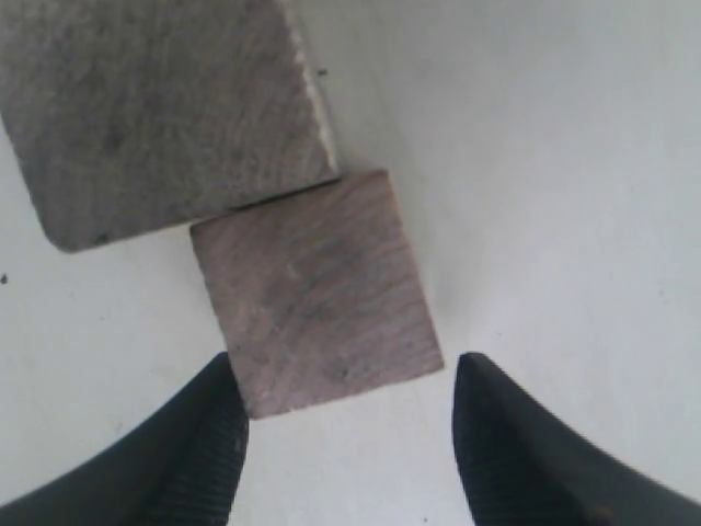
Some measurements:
camera to the smallest cube distance pls
Measure in centimeters. 9.8
What's the minimum gripper opening that fits around the smallest cube? Measure in centimeters. 3.8
